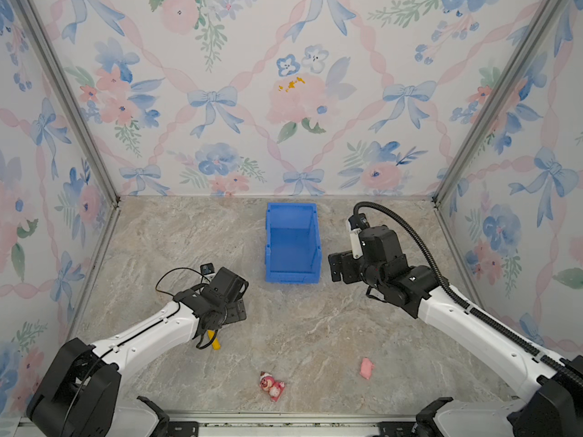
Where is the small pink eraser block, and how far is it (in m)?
(366, 367), 0.837 m
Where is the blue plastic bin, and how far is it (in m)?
(286, 224), 1.112 m
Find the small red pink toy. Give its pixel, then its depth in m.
(275, 388), 0.795 m
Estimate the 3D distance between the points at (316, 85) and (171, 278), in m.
0.694
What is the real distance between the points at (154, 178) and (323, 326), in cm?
75.5
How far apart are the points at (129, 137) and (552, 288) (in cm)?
120.7
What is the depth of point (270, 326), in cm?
92.9
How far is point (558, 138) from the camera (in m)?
0.775
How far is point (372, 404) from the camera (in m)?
0.807
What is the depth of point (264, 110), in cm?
100.4
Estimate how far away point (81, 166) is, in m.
1.064
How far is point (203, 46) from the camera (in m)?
0.867
